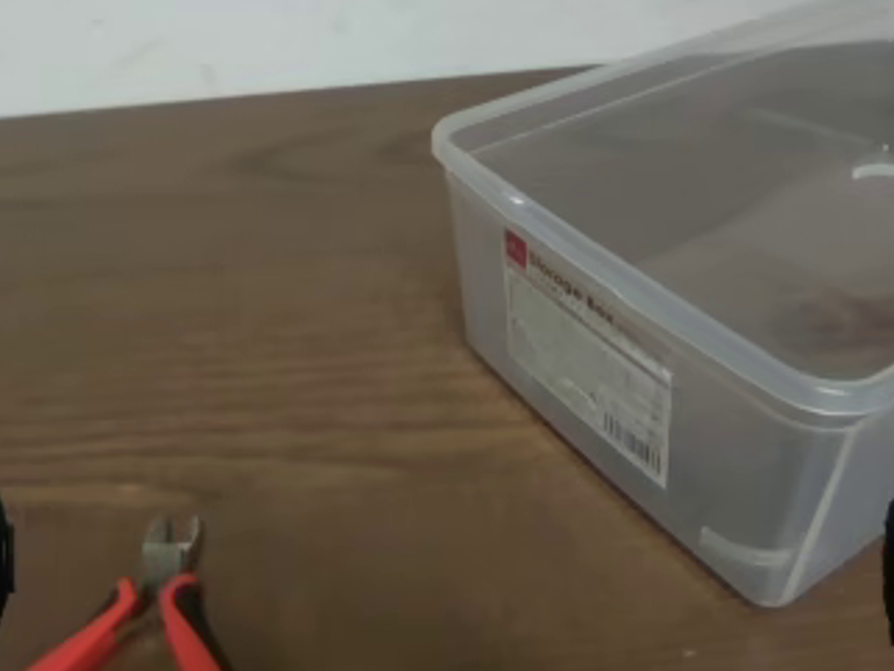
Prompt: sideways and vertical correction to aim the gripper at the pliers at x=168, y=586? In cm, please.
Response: left: 8.4 / down: 15.0

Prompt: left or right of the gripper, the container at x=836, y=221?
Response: right

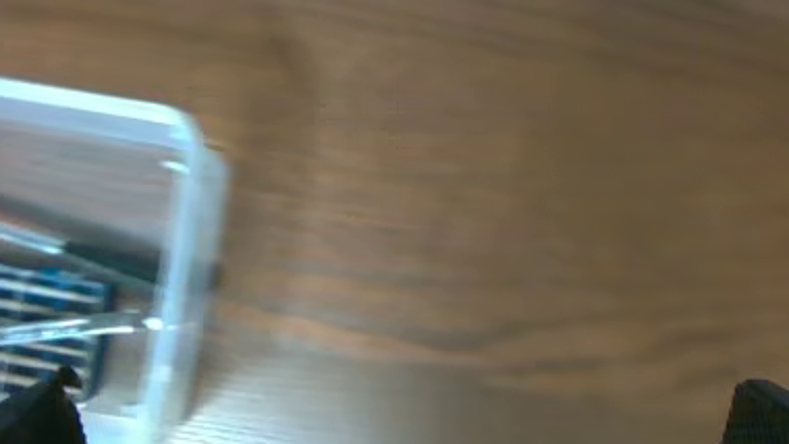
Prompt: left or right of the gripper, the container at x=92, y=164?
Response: left

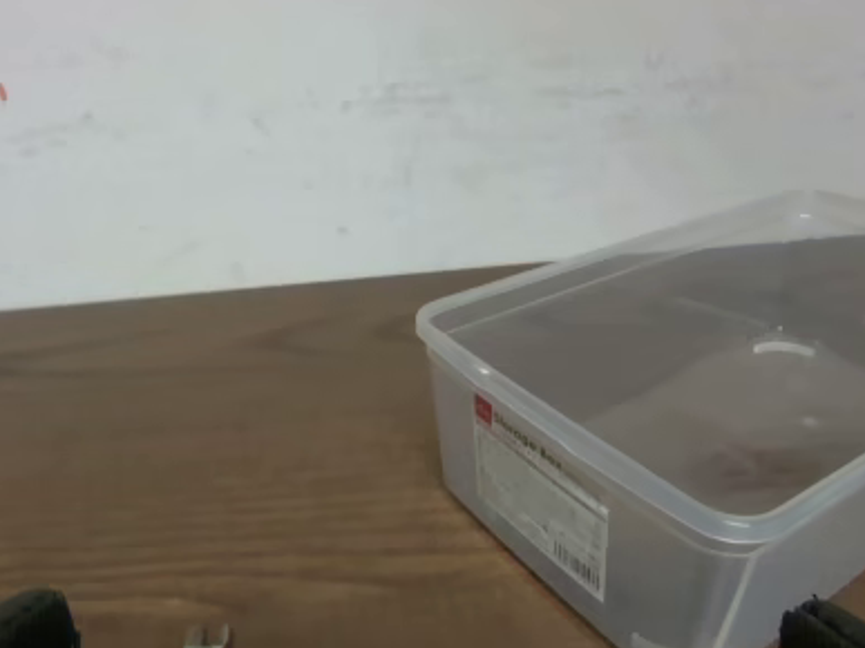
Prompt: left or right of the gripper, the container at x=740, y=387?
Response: right

